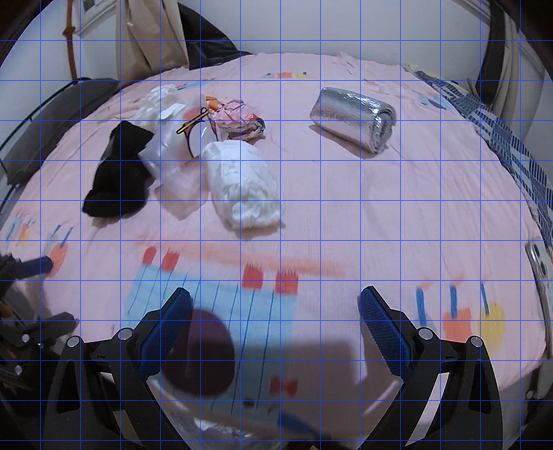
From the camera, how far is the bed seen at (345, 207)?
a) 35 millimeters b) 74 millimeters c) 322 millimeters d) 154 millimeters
d
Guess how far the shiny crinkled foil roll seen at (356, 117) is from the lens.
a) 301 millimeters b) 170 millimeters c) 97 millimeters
b
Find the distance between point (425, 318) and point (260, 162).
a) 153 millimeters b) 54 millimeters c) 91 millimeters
a
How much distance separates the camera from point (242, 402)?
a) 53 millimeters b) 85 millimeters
b
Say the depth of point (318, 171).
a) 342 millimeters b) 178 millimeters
b
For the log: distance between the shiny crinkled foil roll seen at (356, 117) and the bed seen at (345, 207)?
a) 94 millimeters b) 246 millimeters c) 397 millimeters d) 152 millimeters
a
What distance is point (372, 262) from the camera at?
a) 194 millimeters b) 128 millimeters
b
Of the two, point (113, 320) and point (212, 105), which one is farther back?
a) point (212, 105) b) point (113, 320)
a
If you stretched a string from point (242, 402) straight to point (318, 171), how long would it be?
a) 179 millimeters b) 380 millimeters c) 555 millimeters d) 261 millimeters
a
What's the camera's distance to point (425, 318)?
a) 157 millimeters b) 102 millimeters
b
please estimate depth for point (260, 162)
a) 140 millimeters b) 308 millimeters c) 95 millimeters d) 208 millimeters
a
